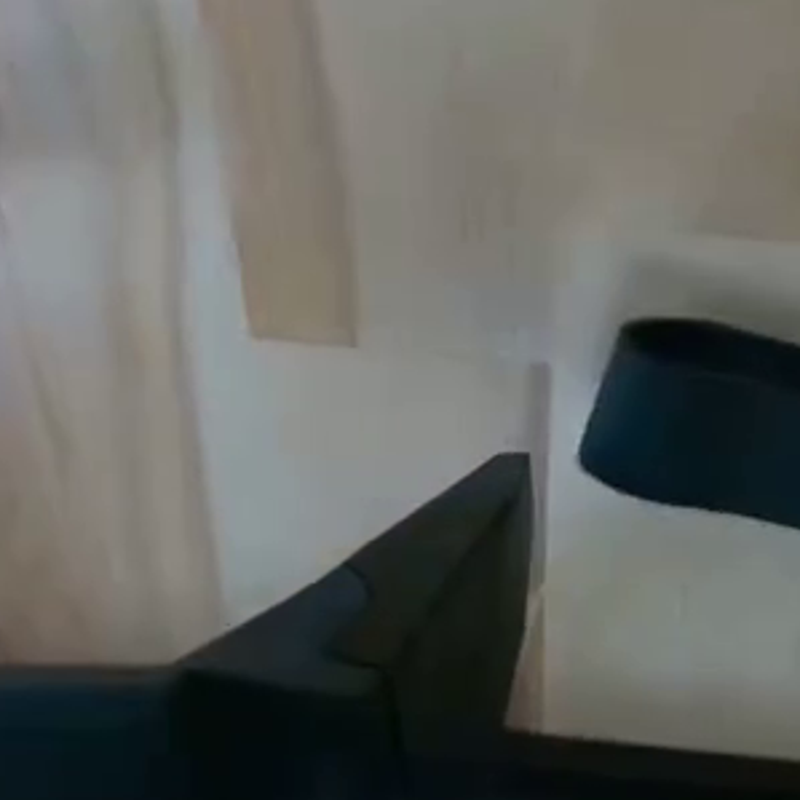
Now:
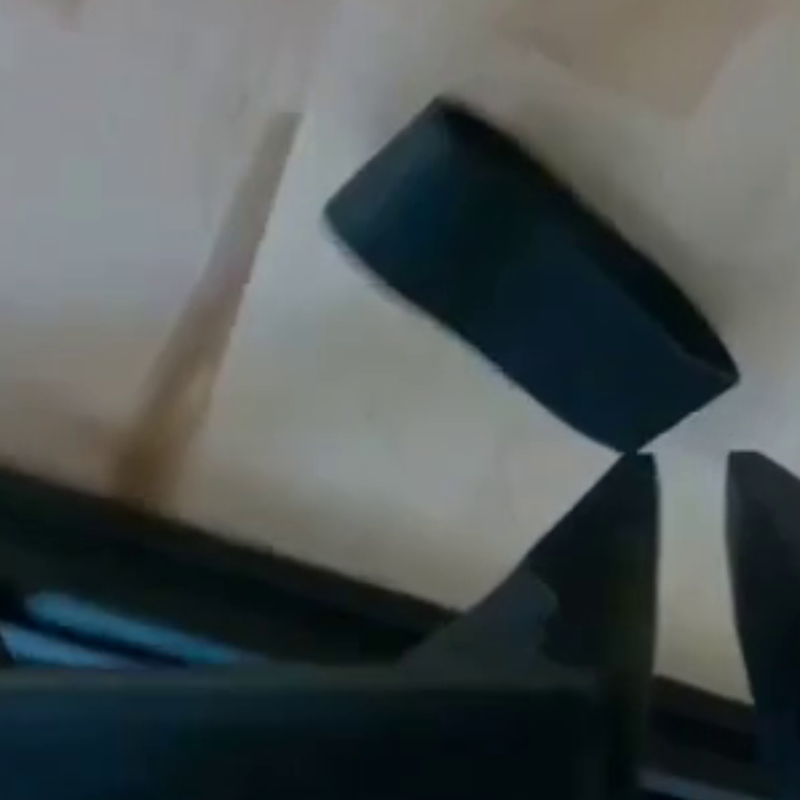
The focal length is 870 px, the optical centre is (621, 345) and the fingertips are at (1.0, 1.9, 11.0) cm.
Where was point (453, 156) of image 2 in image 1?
[651, 366]
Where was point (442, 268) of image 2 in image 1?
[678, 463]
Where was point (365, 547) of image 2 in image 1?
[706, 720]
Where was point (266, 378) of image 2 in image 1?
[575, 590]
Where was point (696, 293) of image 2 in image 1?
out of view
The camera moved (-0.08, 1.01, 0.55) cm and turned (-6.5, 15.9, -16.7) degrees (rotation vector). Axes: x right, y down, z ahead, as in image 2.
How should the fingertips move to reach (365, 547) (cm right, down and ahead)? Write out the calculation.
In image 1: (706, 720)
Lens distortion: small
Without the rotation = (706, 720) rotated by (6.5, -15.9, 16.7) degrees = (370, 591)
Parallax in y = 591 - 547 = 44 px
Pixels from centre = 591 - 345 = 246 px
Depth = (focal length * move down - pixels from centre * move ahead) / parallax = (870 * 1.01 - 246 * 0.55) / 44 = (878.7 - 135.3) / 44 = 743.4 / 44 = 16.9 cm
Right of the camera = (x - centre x) * depth / focal length = (365 - 621) * 16.9 / 870 = -5.0 cm
Down from the camera = (y - centre y) * depth / focal length = (547 - 345) * 16.9 / 870 = 3.9 cm
Offset = (right, down, depth) - fingertips = (-5.0, 3.9, 16.9) - (1.0, 1.9, 11.0) = (-6.0, 2.0, 5.9) cm
Would the fingertips close on that exact spot? no
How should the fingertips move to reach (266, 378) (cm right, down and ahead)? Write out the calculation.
In image 1: (575, 590)
Lens distortion: small
Without the rotation = (575, 590) rotated by (6.5, -15.9, 16.7) degrees = (271, 439)
Parallax in y = 439 - 378 = 61 px
Pixels from centre = 439 - 345 = 94 px
Depth = (focal length * move down - pixels from centre * move ahead) / parallax = (870 * 1.01 - 94 * 0.55) / 61 = (878.7 - 51.7) / 61 = 827 / 61 = 13.6 cm
Right of the camera = (x - centre x) * depth / focal length = (266 - 621) * 13.6 / 870 = -5.5 cm
Down from the camera = (y - centre y) * depth / focal length = (378 - 345) * 13.6 / 870 = 0.5 cm
Offset = (right, down, depth) - fingertips = (-5.5, 0.5, 13.6) - (1.0, 1.9, 11.0) = (-6.5, -1.4, 2.6) cm
Would the fingertips close on that exact spot? no
